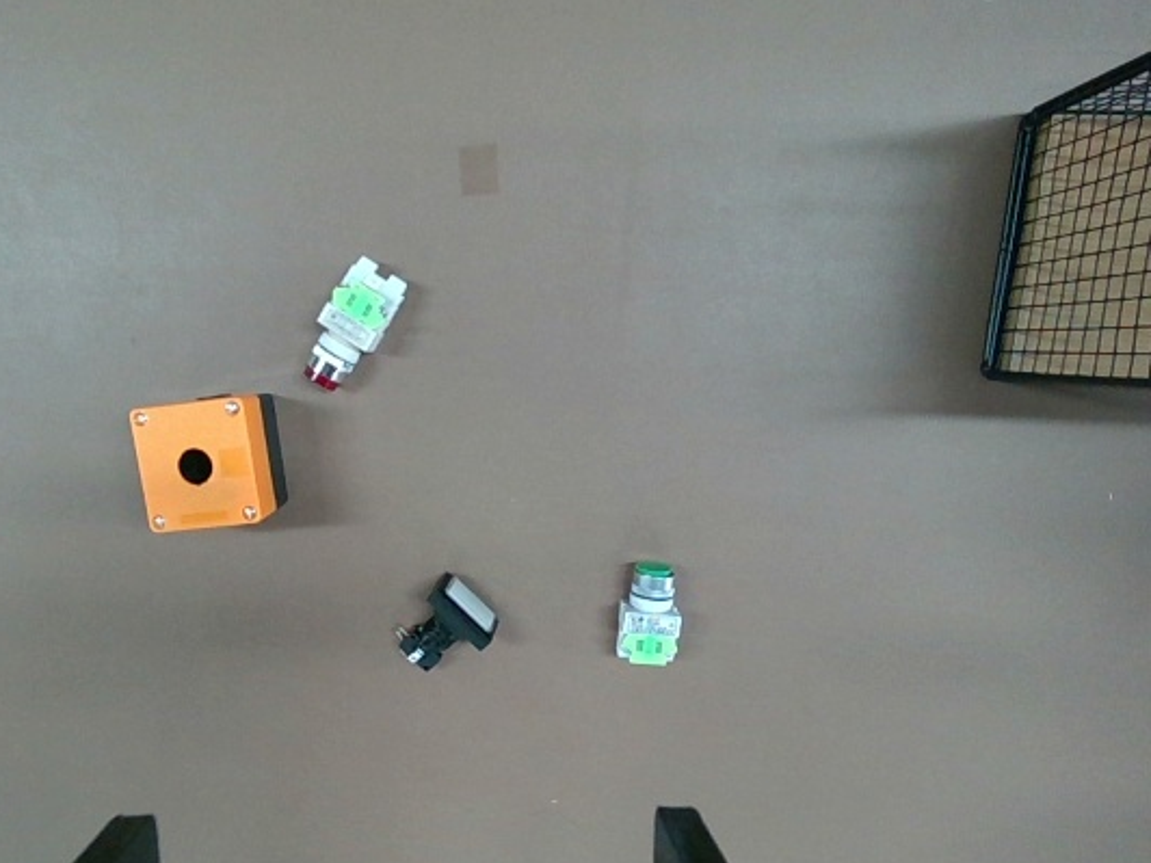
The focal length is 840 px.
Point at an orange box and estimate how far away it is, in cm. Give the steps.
Pixel: (210, 468)
Opposite edges: (200, 401), (218, 527)
Size in pixels = √((218 − 200)² + (527 − 401)²) = 127 px
Physical size ≈ 7.6 cm
Depth = focal length × physical size ÷ size in pixels = 840 × 7.6 ÷ 127 = 50.3 cm
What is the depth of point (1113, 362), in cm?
51.1
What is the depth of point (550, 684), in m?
0.585
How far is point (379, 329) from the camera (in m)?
0.522
